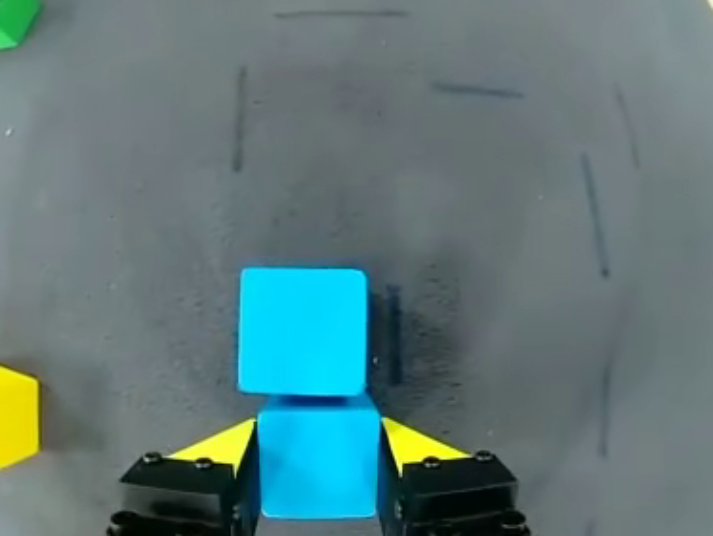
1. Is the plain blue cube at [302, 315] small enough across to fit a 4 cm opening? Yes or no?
yes
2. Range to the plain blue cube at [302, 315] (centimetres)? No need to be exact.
9 cm
